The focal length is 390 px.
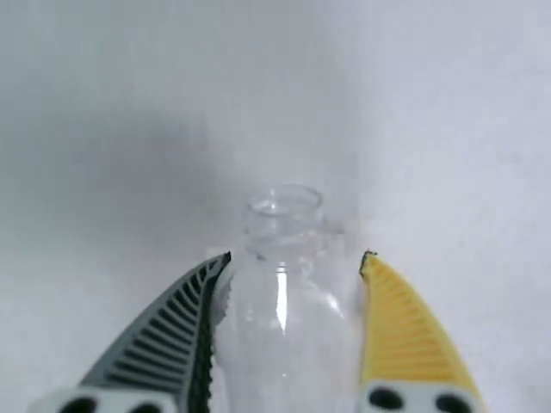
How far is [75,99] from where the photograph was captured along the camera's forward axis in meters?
0.114

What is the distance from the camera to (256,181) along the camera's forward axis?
0.411 feet

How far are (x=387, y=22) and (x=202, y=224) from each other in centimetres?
8.2

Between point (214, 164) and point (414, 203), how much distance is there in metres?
0.066

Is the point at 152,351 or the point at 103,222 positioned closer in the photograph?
the point at 152,351

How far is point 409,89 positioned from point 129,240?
0.102m

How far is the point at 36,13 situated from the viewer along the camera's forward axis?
10.4 centimetres

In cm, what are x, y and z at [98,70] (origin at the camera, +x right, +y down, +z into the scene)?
(-4.8, -3.7, 11.0)

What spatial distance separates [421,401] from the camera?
7.2 cm

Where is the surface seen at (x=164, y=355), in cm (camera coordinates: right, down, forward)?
(-2.3, 3.3, 8.6)

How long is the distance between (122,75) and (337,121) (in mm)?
63

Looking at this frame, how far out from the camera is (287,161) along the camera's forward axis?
0.122 metres

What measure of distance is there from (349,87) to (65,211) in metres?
0.099

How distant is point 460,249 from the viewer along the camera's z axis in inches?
5.35

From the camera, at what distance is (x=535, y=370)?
0.160 meters

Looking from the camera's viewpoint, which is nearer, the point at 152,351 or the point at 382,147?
the point at 152,351

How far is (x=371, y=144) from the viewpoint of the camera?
120 millimetres

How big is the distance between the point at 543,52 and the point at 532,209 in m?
0.050

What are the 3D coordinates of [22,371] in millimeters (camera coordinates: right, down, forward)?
(-103, 70, 164)

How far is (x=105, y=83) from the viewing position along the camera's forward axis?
112 mm
